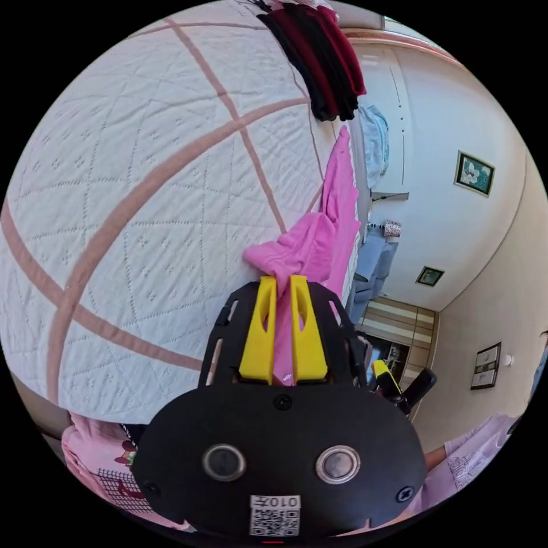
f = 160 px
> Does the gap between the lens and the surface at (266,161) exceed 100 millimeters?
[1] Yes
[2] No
1
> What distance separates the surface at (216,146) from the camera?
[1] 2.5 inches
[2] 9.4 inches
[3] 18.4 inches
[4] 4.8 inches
4
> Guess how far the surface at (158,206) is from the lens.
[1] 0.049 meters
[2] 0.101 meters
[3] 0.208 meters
2
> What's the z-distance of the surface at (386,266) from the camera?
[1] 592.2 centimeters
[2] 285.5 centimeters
2
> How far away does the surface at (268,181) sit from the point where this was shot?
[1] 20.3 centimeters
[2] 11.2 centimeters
1
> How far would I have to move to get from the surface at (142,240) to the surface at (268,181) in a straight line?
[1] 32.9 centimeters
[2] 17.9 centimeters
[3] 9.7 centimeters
2
